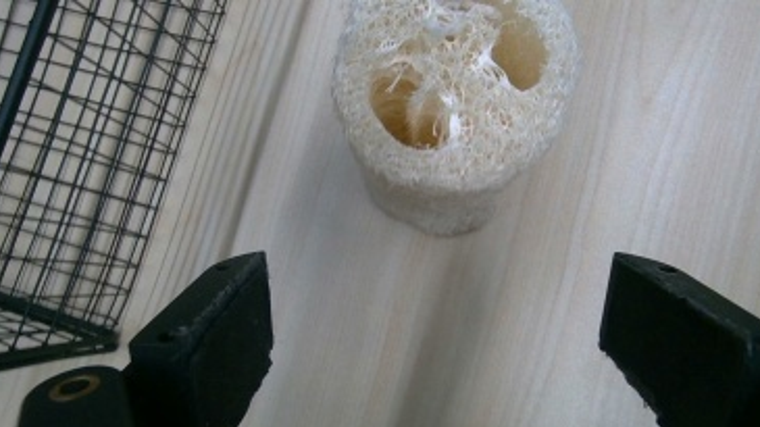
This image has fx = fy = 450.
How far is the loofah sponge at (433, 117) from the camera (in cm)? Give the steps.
True span ≈ 5.5 cm
Opposite edges: (342, 117), (561, 117)
Span in pixels = 561 - 342 = 219 px
Distance = focal length × true span / span in pixels = 450 × 5.5 / 219 = 11.3 cm
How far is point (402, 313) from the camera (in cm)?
18.5
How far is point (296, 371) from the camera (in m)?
0.19
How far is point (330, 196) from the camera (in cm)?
19.1
